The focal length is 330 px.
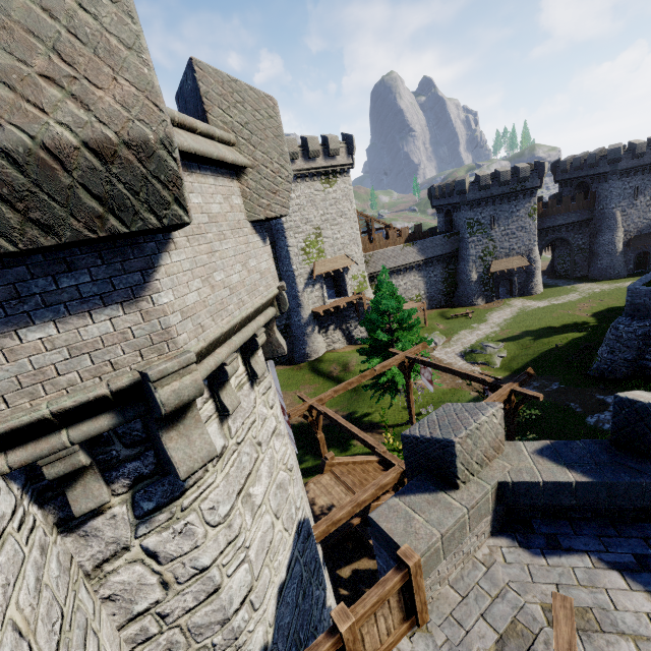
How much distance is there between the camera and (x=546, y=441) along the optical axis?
5.89 meters

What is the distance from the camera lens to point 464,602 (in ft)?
15.4

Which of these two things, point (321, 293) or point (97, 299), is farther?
point (321, 293)

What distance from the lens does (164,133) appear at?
244cm

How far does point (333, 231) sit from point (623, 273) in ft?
138

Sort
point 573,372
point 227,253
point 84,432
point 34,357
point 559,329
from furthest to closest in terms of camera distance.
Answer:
1. point 559,329
2. point 573,372
3. point 227,253
4. point 84,432
5. point 34,357

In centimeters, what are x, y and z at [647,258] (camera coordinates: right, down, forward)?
(4590, -950, 4641)

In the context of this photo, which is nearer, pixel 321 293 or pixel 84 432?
pixel 84 432

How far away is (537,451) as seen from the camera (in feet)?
18.8

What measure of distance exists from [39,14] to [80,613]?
4.96m

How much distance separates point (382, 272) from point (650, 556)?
55.4 feet

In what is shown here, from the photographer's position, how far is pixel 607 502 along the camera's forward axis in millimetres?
5059

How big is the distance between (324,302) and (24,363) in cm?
3480

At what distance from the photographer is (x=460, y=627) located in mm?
4441

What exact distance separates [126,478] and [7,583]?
134 centimetres

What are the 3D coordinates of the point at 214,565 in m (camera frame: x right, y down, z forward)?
(-1.54, 3.31, 4.50)

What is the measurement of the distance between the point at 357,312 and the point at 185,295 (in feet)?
121

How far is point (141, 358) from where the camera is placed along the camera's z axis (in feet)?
10.5

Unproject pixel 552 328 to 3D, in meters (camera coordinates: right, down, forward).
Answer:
(24.21, 0.27, 34.66)

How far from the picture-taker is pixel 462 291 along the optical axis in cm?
4650

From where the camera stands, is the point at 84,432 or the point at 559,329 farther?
the point at 559,329

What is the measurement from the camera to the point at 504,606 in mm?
4559

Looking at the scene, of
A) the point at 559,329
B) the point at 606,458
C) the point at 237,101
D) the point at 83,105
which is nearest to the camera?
the point at 83,105
